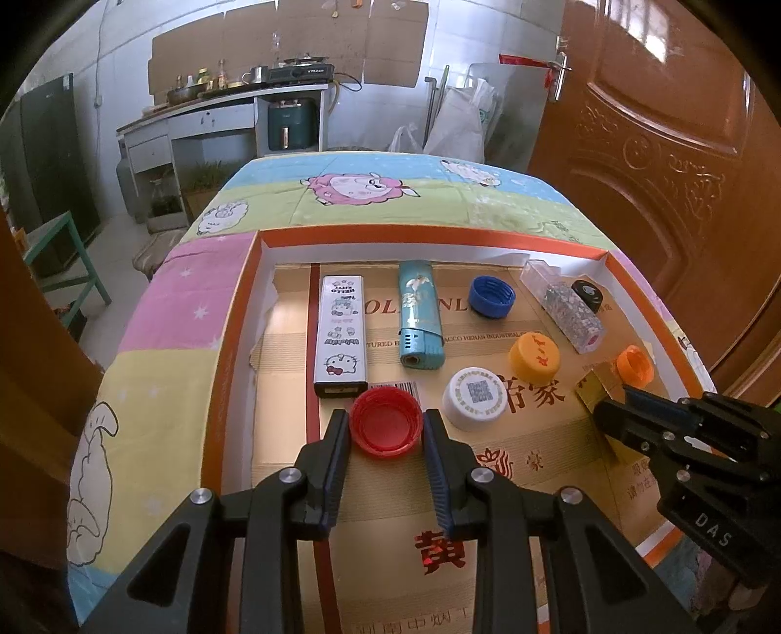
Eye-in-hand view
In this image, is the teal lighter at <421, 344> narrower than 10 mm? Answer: nope
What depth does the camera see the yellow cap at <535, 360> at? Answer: 146 mm
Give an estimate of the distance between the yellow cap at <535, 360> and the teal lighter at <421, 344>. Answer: 63 mm
